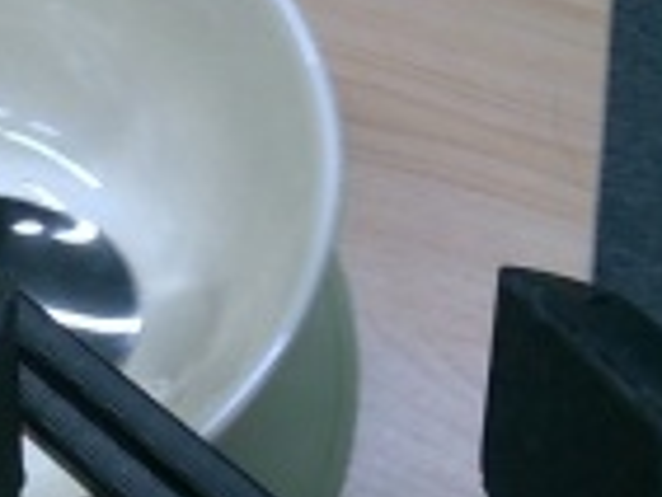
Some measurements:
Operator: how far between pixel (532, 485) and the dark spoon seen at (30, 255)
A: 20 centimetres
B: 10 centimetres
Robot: B: 10 centimetres
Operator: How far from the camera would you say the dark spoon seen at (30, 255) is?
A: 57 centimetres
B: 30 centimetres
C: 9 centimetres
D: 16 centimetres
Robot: D: 16 centimetres
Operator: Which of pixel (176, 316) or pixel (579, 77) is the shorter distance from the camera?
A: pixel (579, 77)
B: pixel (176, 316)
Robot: B: pixel (176, 316)
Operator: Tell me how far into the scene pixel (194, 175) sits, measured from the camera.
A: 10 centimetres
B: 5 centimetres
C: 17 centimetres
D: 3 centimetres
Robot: C: 17 centimetres
